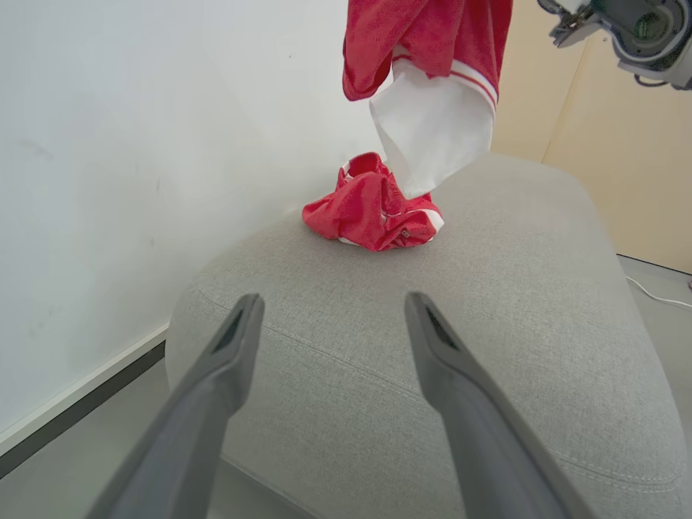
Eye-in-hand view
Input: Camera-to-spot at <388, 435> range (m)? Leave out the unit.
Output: 0.306
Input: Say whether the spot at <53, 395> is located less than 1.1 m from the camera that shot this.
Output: yes
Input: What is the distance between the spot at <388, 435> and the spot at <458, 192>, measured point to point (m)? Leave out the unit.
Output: 0.464
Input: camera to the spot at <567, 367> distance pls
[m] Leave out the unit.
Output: 0.325
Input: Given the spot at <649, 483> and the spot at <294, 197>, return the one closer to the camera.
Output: spot at <649, 483>
